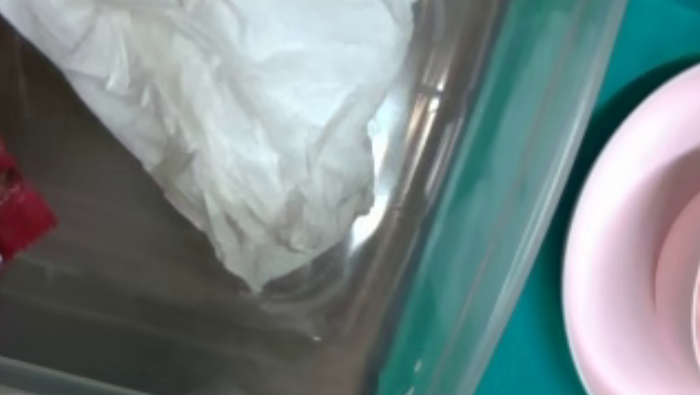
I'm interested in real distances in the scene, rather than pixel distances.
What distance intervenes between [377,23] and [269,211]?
7.5 centimetres

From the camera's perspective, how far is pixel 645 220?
29.6cm

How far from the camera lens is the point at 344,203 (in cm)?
25.9

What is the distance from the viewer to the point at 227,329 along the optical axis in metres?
0.277

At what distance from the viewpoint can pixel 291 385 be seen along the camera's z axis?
0.282 meters

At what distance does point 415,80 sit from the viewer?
27.7 cm

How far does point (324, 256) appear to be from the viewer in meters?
0.276

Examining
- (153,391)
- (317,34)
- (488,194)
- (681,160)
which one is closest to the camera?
(488,194)

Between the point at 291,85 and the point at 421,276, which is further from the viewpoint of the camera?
the point at 421,276

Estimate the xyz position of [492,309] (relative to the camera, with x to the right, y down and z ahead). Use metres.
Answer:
(0.038, 0.030, 0.188)

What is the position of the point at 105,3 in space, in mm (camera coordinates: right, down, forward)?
(-70, -56, 228)

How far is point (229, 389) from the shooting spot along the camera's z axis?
27.9cm

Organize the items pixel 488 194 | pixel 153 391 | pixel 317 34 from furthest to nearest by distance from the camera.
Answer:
pixel 153 391 > pixel 317 34 > pixel 488 194

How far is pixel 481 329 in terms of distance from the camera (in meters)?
0.189

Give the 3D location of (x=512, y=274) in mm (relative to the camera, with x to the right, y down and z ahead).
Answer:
(43, 20, 187)

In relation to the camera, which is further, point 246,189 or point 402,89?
point 402,89

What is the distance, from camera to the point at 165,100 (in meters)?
0.232

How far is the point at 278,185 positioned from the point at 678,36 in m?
0.186

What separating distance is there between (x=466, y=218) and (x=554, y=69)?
0.079 metres

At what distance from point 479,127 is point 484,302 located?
9.8cm

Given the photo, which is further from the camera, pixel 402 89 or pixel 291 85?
pixel 402 89

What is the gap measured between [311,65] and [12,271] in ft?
0.413

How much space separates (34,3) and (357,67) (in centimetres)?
9.9
